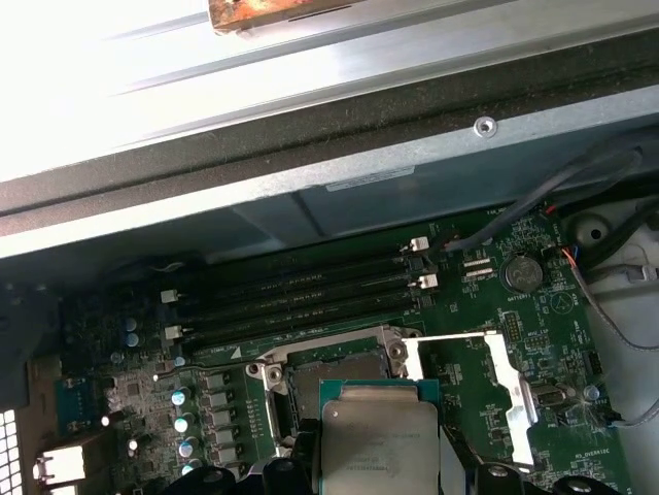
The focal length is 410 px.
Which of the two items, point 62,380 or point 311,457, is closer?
point 311,457

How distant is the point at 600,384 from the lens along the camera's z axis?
22.2 centimetres

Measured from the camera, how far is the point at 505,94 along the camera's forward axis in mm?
91

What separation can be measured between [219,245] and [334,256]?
0.065 m

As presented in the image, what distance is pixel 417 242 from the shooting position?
21.9 centimetres

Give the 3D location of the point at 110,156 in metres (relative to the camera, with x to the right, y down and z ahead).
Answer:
(-0.052, -0.023, 0.096)

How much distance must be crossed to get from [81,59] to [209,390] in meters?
0.248

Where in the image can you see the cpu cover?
(512, 397)

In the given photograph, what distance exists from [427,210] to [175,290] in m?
0.146

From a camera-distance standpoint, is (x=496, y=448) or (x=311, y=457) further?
(x=496, y=448)

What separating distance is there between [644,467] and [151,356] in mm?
287

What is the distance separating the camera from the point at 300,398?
23.0 cm

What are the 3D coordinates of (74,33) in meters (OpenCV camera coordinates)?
(-0.184, -0.157, 0.292)

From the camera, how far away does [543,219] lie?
9.19 inches

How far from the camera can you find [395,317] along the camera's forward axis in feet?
0.764

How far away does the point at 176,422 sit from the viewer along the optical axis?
230 mm

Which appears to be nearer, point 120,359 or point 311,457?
point 311,457

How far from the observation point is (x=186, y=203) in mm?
95
